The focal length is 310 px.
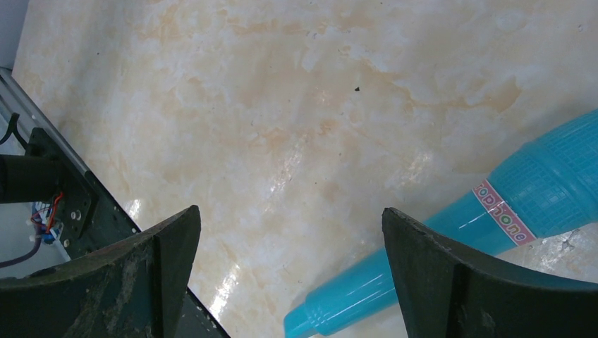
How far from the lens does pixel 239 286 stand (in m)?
0.27

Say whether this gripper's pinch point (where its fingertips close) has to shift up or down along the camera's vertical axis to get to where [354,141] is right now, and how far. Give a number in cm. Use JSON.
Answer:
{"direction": "up", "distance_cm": 4.2}

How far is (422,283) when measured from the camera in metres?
0.10

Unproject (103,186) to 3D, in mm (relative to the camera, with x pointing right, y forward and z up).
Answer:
(-253, 390, -20)

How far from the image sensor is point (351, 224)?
22.3 centimetres

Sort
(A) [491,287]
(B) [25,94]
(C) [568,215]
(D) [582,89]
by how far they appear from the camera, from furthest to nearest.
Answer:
(B) [25,94] > (D) [582,89] > (C) [568,215] > (A) [491,287]

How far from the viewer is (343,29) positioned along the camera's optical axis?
22.7 cm

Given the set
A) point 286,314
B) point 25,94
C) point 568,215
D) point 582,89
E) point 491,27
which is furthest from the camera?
point 25,94

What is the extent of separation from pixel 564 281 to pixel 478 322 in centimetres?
2.0

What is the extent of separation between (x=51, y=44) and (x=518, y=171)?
0.61 m

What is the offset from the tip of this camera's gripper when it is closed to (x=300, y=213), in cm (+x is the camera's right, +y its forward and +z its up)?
(0.5, 9.4, -1.3)

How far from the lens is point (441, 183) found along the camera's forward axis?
0.19 meters

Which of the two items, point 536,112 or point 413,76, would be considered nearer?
point 536,112

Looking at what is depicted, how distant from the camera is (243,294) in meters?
0.27

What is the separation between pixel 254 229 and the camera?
0.27m

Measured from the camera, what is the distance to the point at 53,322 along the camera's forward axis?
2.30 inches

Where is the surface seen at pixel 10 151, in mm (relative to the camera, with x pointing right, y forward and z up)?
(-479, 500, 32)

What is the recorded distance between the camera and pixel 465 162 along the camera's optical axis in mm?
187

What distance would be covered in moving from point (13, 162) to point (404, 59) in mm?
463

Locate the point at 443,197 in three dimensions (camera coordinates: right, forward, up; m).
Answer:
(0.091, 0.193, -0.017)

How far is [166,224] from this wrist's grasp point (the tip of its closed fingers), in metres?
0.06

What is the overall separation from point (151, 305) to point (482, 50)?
0.705ft

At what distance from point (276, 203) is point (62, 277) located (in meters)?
0.19

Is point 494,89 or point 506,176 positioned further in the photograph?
point 494,89

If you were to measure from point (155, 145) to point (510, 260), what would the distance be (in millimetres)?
332

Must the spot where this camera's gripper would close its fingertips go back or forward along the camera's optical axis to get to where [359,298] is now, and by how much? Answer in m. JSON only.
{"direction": "forward", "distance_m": 0.040}

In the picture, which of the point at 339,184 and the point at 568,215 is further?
the point at 339,184
